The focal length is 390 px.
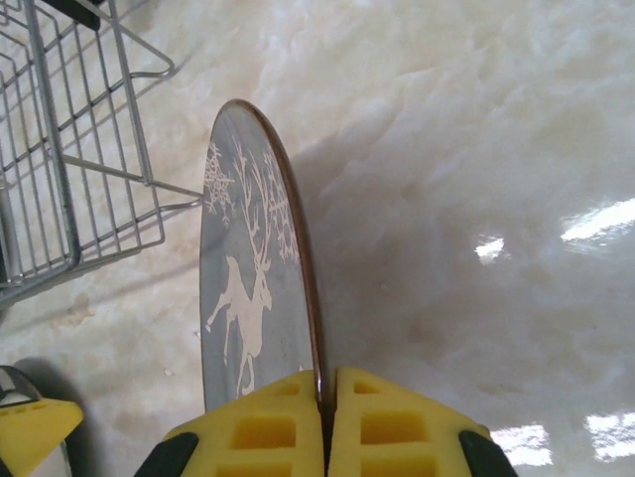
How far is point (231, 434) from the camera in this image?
63mm

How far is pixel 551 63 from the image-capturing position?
19.4 cm

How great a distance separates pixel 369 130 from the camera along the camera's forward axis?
0.239 metres

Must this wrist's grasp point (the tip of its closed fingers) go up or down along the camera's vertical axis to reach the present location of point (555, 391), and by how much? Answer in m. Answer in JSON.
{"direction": "down", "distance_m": 0.039}

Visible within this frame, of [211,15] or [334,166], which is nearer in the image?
[334,166]

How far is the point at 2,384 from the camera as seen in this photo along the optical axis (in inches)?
16.14

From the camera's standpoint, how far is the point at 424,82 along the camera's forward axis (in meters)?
0.223

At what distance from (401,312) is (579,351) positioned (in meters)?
0.090

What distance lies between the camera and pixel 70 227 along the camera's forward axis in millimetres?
177

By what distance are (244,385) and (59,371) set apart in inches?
12.17

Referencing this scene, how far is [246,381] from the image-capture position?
0.193 meters

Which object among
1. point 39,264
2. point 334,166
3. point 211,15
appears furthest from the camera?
point 39,264

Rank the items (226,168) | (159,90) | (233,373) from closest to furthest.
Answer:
(226,168)
(233,373)
(159,90)

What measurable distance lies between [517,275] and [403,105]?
11.4 centimetres

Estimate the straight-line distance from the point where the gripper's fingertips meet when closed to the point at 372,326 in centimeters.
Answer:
14.9

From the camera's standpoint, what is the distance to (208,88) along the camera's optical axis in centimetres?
29.9

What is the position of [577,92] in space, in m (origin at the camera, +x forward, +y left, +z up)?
(0.189, -0.127, 0.073)

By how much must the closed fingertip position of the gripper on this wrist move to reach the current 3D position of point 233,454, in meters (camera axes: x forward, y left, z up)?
(-0.036, 0.013, 0.004)

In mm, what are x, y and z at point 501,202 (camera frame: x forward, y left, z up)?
(205, -97, 21)

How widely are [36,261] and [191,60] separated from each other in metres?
0.283

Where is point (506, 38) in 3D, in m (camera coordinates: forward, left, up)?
(0.203, -0.099, 0.107)

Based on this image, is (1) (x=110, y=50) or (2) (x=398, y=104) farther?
(1) (x=110, y=50)

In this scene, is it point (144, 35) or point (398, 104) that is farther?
point (144, 35)

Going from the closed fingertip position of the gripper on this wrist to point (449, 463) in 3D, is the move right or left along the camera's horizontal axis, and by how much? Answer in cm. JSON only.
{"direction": "right", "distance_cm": 1.9}

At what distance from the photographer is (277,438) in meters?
0.071

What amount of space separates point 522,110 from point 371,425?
19.1cm

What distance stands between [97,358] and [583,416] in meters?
0.381
